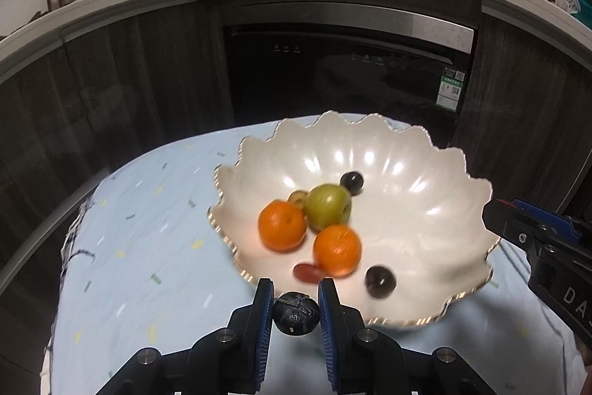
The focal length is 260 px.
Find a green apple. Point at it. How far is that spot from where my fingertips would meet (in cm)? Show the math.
Where the fingertips would meet: pixel (293, 287), depth ≈ 13.1 cm
Green apple: pixel (328, 201), depth ≈ 23.9 cm
Forward = object depth - fingertip depth = 23.9 - 13.1 = 10.8 cm
Right of the fingertips ≈ 3.2 cm
Down from the fingertips ≈ -5.2 cm
Total distance = √(forward² + right² + down²) = √(10.8² + 3.2² + (-5.2)²) = 12.4 cm
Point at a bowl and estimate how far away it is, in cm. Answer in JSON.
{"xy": [417, 209], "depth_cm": 28.0}
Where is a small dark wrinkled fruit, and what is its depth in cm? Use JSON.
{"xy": [294, 311], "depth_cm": 11.0}
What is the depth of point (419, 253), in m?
0.238
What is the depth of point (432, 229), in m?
0.256
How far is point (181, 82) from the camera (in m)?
0.558
